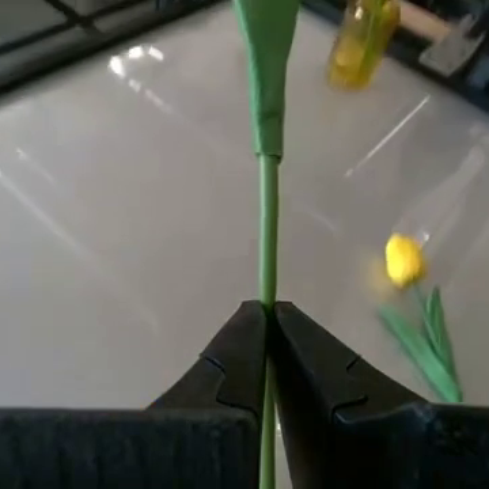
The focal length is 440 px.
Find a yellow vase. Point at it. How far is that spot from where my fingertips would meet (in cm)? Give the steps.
Where the fingertips would meet: at (270, 325), depth ≈ 11.0 cm
Yellow vase: at (363, 38), depth ≈ 52.2 cm
Forward = object depth - fingertip depth = 52.2 - 11.0 = 41.2 cm
Right of the fingertips ≈ 15.0 cm
Down from the fingertips ≈ -26.9 cm
Distance = sqrt(forward^2 + right^2 + down^2) = sqrt(41.2^2 + 15.0^2 + (-26.9)^2) = 51.4 cm
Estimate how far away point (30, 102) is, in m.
0.469
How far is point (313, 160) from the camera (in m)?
0.486
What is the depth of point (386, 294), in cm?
39.9
